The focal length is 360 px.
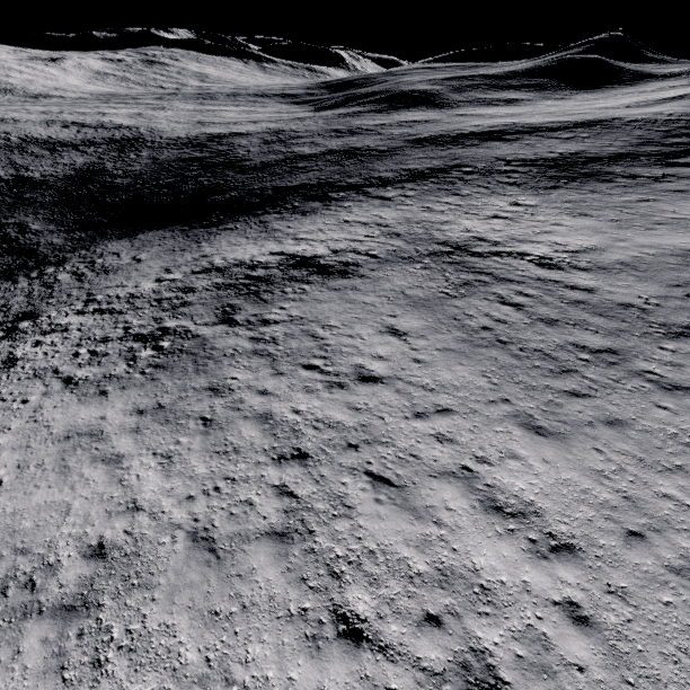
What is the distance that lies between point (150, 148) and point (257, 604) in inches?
3008

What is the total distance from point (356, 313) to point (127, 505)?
1063cm

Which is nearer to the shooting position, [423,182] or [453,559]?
[453,559]

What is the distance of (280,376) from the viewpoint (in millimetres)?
12765

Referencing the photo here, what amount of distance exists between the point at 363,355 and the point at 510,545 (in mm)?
7521

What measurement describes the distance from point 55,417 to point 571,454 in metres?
16.1

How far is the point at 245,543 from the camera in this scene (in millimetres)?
7472

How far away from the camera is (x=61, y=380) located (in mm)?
15229

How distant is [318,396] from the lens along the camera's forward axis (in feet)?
37.6

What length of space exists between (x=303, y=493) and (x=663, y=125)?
169 ft

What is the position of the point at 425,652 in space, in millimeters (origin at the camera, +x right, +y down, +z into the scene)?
(1251, 4773, 5569)

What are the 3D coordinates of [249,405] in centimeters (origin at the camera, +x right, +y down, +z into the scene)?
(-306, 194, 1155)

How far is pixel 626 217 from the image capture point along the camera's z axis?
21.4m

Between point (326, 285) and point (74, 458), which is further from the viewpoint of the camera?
point (326, 285)

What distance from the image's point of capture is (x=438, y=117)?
64740 mm

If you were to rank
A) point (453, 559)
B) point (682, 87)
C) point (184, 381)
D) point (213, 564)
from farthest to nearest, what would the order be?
point (682, 87) → point (184, 381) → point (213, 564) → point (453, 559)

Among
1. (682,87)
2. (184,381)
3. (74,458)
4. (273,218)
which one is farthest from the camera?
(682,87)

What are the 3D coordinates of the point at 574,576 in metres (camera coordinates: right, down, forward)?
(3.97, 4.01, 6.23)

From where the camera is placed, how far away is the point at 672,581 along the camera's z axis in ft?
19.7

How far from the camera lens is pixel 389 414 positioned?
33.7 feet

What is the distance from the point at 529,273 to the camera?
16775 millimetres

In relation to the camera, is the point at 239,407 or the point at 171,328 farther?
the point at 171,328

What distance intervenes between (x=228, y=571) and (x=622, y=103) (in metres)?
76.2
